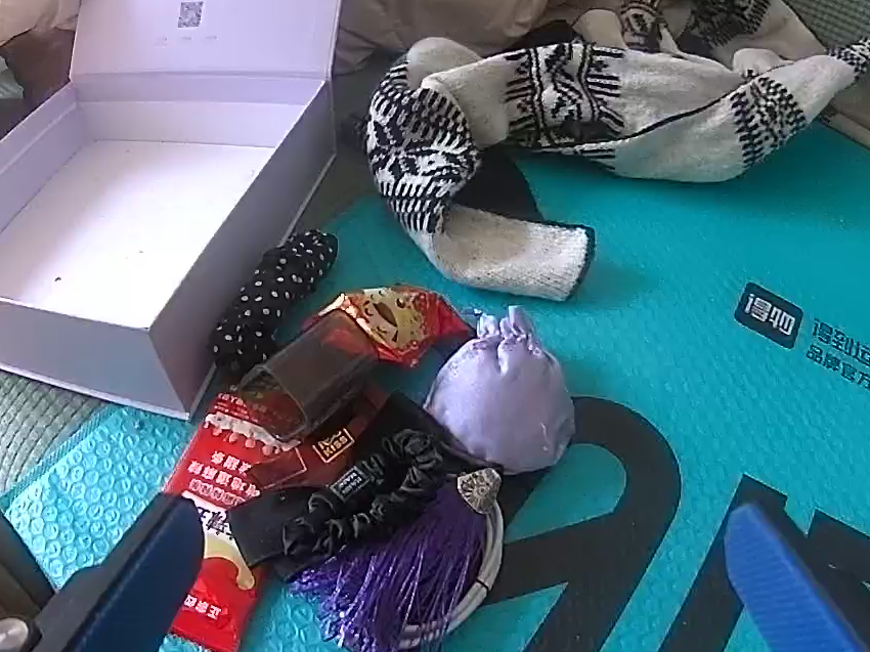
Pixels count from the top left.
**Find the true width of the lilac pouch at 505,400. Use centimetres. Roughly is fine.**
That'd be about 6 centimetres.

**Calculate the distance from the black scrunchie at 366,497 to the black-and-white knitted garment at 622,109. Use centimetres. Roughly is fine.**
Approximately 30 centimetres.

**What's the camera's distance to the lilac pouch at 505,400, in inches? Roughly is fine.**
I'd say 10 inches.

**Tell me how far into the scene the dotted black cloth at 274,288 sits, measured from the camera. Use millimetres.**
It's 292 millimetres away.

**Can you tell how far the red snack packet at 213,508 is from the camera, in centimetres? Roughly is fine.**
I'd say 23 centimetres.

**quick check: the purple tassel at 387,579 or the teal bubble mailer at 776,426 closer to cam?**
The closer one is the purple tassel.

